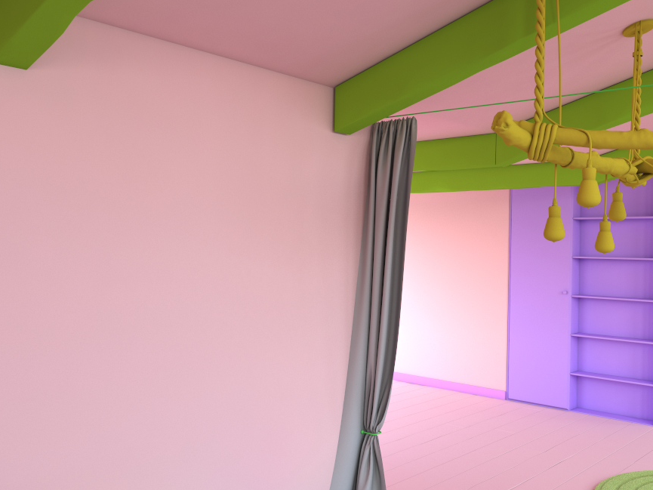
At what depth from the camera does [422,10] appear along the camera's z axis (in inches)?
134

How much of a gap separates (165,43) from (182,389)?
171 cm

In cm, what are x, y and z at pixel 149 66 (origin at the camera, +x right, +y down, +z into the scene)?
(-84, -85, 322)

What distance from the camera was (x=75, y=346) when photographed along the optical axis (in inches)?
117

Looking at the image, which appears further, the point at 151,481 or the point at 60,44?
the point at 151,481

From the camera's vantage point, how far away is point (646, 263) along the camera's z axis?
7.66 m

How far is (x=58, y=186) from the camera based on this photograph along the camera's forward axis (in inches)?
114

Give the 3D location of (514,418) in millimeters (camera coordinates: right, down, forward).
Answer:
(2168, 2003, 7654)

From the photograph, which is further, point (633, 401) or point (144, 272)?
point (633, 401)

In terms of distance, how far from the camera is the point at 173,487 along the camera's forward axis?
132 inches

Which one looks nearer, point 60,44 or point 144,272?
point 60,44

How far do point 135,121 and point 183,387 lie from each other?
1324mm

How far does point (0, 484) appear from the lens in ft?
8.99

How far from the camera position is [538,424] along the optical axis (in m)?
7.39

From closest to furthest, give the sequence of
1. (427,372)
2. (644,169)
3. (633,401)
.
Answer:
(644,169), (633,401), (427,372)

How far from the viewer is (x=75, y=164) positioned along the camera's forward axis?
2.95m

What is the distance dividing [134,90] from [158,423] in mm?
1601

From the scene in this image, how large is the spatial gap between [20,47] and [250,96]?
4.27ft

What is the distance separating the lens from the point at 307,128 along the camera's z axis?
4.00 metres

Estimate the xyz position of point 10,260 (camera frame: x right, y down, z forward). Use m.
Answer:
(-1.28, 0.06, 2.76)

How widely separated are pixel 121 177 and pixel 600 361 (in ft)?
22.0

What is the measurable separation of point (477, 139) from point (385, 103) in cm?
211

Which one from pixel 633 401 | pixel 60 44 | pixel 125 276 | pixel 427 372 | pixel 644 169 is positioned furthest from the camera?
pixel 427 372
